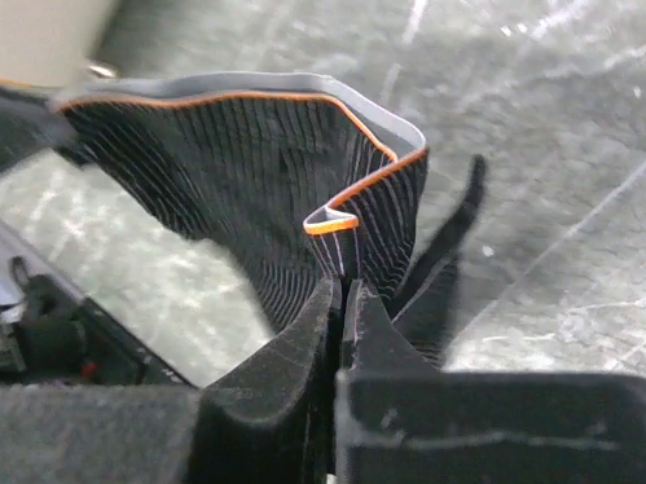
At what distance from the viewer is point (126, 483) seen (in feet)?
0.105

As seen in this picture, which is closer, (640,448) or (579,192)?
(640,448)

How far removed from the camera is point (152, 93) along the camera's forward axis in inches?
10.52

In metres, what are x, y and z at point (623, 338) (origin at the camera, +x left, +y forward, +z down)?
(-0.176, 0.315, 0.056)

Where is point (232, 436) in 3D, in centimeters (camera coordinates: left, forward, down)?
(0.7, 4.3, 1.4)

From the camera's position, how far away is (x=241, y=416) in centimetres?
4.3

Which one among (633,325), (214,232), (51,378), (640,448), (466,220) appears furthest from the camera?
(51,378)

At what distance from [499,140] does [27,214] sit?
1.831 ft

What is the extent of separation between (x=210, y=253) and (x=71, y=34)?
0.734ft

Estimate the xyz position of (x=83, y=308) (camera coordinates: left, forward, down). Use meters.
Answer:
(0.247, 0.609, 0.068)

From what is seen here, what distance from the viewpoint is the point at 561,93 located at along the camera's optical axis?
0.334 m

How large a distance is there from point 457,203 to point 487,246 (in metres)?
0.036

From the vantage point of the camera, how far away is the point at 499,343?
357 mm

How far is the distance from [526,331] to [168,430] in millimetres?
346

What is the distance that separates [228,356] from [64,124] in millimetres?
269

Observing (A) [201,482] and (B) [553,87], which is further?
(B) [553,87]

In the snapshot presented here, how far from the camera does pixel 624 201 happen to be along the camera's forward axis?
0.314m

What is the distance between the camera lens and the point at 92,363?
586 millimetres

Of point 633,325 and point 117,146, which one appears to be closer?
point 117,146

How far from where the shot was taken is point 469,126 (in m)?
0.369

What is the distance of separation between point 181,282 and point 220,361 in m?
0.083

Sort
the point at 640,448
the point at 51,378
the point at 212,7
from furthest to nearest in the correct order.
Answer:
the point at 51,378, the point at 212,7, the point at 640,448

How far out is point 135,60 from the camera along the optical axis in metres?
0.569
